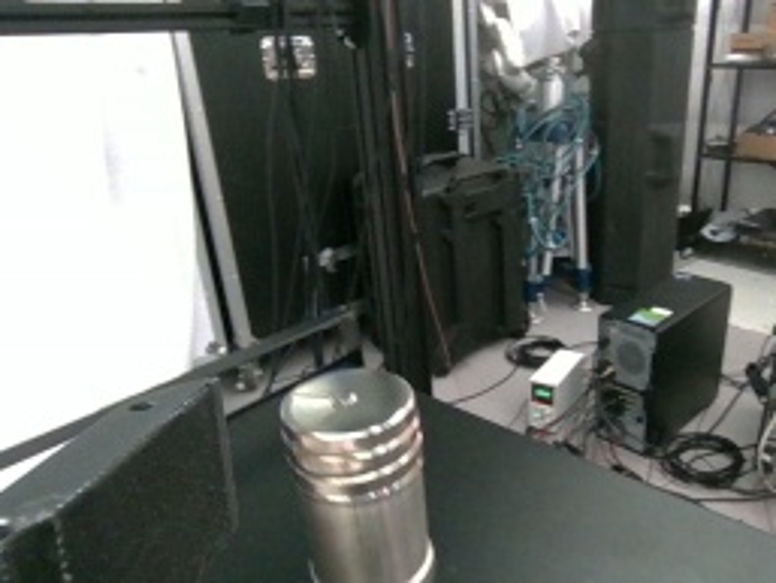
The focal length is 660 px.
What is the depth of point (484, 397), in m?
1.96
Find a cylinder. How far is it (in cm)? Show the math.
Location: (357, 499)
Opposite edges: (307, 514), (425, 492)
Apparent size = √((425 − 307)² + (514 − 492)²) = 120 px
Physical size ≈ 3.6 cm
Depth = focal length × physical size / apparent size = 660 × 3.6 / 120 = 19.8 cm
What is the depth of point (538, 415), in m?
1.75
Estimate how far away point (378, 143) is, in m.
1.20
